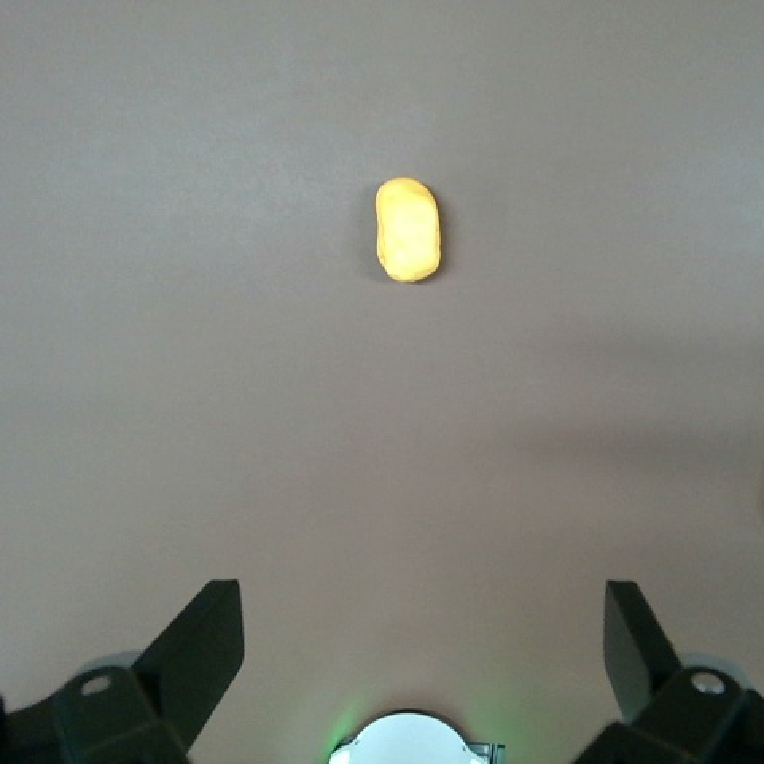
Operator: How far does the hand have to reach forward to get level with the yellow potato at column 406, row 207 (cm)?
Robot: 39.5
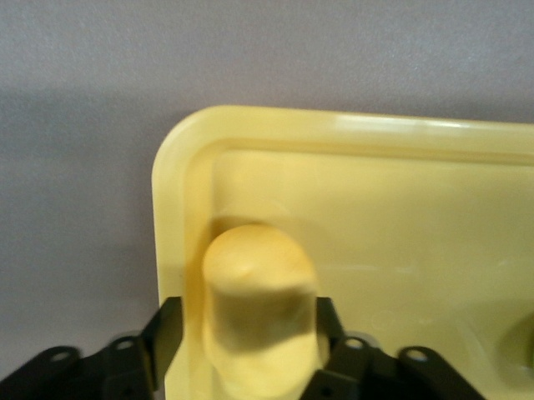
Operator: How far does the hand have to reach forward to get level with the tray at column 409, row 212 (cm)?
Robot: 2.4
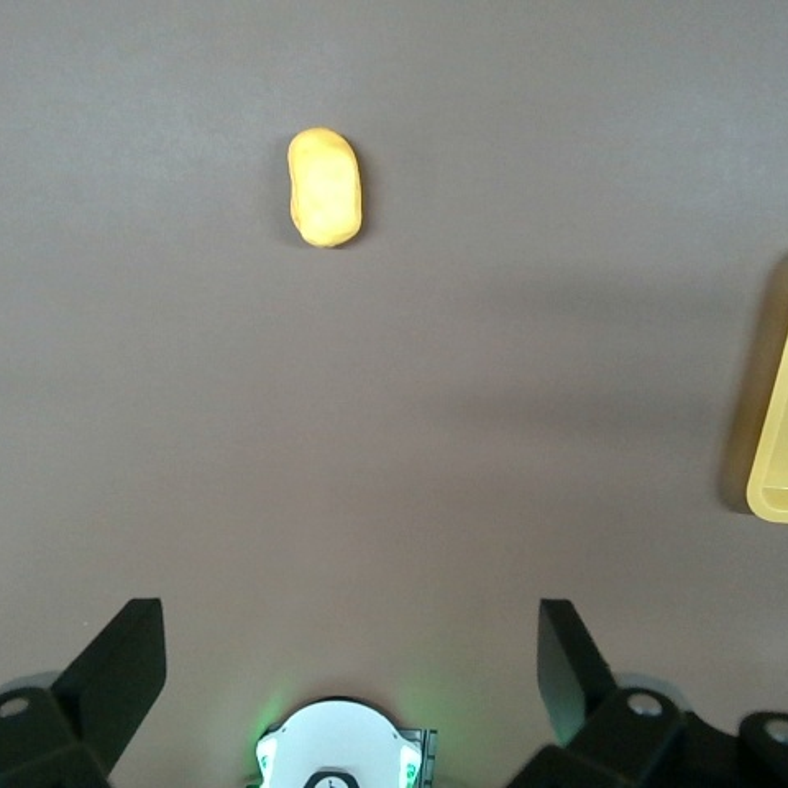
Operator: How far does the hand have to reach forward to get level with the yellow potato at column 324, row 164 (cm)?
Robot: 34.9
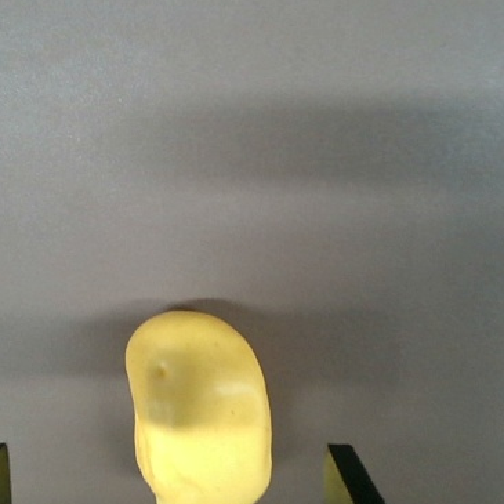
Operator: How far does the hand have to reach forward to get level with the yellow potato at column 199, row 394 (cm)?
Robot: 2.5
